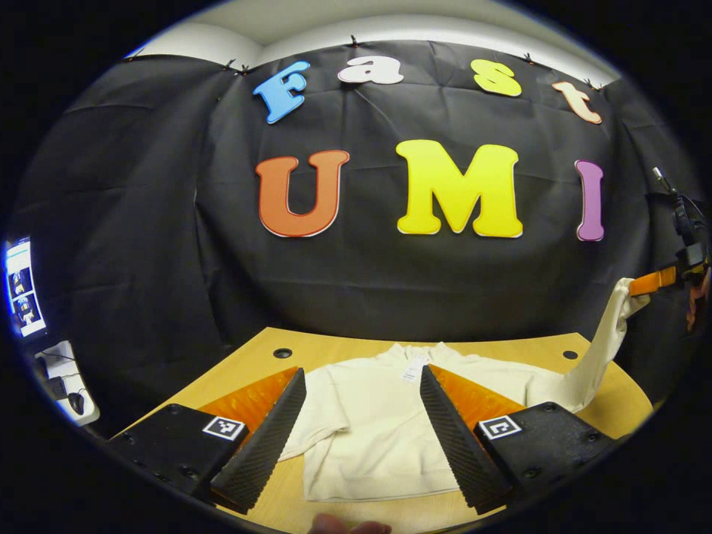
- If I'm looking through this camera, how far away is the surface at (275,151)? Answer in a sentence.
- The distance between the lens and the surface at (275,151) is 647 mm.
- From the camera, how far is the surface at (327,179)? Answer in a sentence.
- Measured from the camera, the surface at (327,179) is 626 mm away.
- Where along the depth axis is the surface at (168,268), counting from the camera? Answer in a sentence.
- The range from the camera to the surface at (168,268) is 633 mm.
- Could you estimate how far the surface at (492,245) is from the camera? Answer in a sentence.
- The estimated depth of the surface at (492,245) from the camera is 537 mm.
